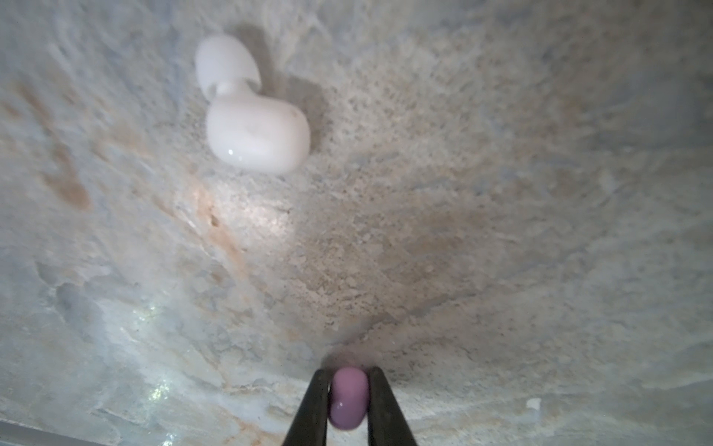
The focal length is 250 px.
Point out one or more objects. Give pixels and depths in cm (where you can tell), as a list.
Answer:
- lilac earbud (347, 400): 8.6 cm
- white earbud (254, 127)

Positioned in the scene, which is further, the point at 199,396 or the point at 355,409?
the point at 199,396

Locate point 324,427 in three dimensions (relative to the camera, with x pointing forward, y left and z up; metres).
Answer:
(0.072, 0.005, -0.050)

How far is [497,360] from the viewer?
0.088 metres

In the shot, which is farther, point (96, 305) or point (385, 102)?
point (96, 305)

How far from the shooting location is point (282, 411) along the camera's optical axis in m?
0.108

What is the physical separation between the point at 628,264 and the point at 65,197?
0.161m

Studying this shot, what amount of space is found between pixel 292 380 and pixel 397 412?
0.152 ft

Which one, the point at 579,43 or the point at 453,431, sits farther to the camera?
the point at 453,431

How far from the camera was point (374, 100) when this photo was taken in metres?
0.057

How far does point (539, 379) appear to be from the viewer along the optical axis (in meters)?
0.090

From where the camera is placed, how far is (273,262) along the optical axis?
0.077m

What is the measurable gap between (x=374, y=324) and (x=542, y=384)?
67 millimetres

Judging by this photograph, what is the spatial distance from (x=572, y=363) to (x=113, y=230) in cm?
15.6

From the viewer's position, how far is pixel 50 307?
0.300ft

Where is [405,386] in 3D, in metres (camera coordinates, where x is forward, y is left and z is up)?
(0.096, -0.024, -0.053)

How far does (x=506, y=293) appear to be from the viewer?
0.250ft

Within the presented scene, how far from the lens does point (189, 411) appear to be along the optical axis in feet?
0.370
